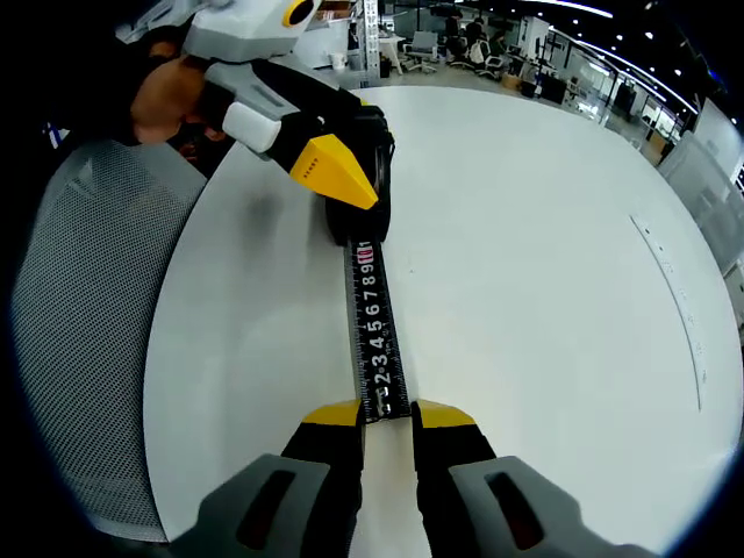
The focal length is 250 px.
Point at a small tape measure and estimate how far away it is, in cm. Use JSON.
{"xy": [380, 380], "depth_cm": 11.9}
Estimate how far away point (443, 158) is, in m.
0.239
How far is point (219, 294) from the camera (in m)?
0.165
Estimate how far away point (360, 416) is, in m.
0.097
